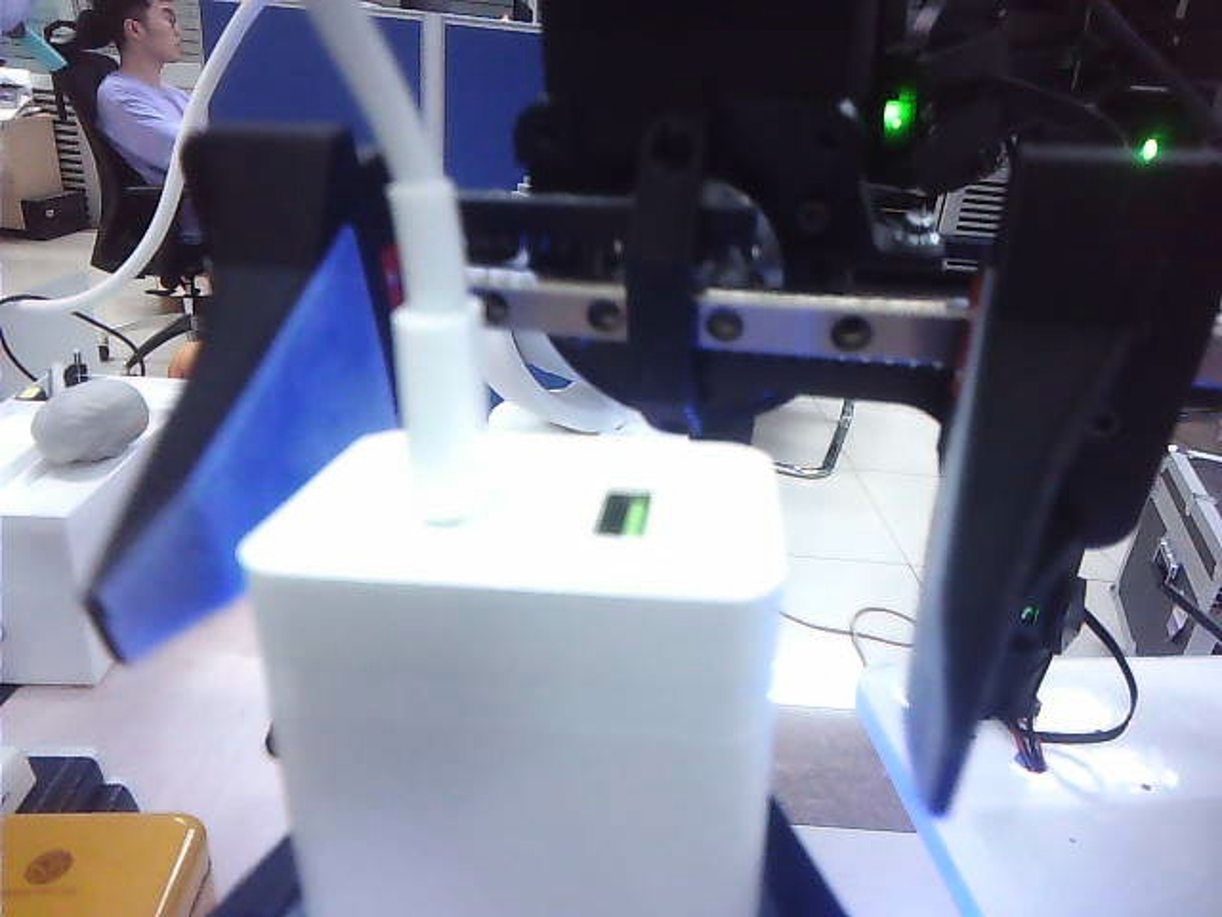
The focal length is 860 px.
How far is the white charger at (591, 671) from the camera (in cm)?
6.6
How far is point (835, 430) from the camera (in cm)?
312.6
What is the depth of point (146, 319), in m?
3.085
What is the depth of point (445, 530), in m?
0.070
